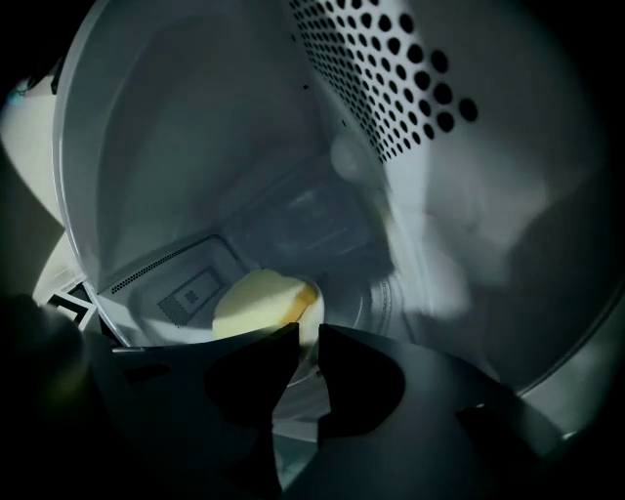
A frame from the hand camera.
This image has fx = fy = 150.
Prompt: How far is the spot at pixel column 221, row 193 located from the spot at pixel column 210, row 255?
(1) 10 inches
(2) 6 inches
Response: (2)

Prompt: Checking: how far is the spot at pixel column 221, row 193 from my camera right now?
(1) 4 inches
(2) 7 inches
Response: (2)

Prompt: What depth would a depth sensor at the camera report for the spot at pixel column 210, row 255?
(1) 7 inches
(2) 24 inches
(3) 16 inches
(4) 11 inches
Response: (4)

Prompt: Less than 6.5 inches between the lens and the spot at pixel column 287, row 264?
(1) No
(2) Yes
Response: (1)

